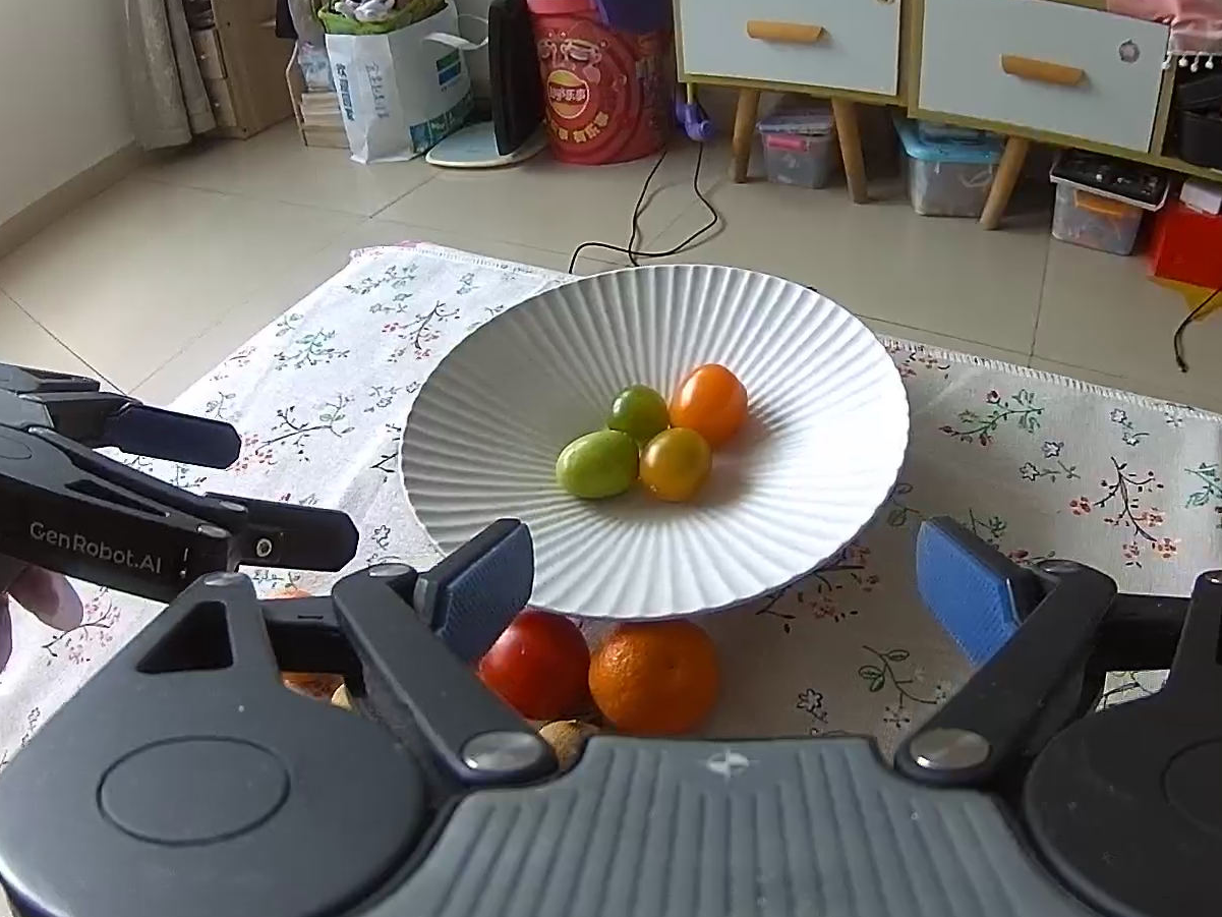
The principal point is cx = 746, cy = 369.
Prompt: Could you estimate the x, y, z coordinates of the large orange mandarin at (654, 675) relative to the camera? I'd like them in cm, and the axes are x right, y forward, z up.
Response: (-2.1, 21.6, -9.8)

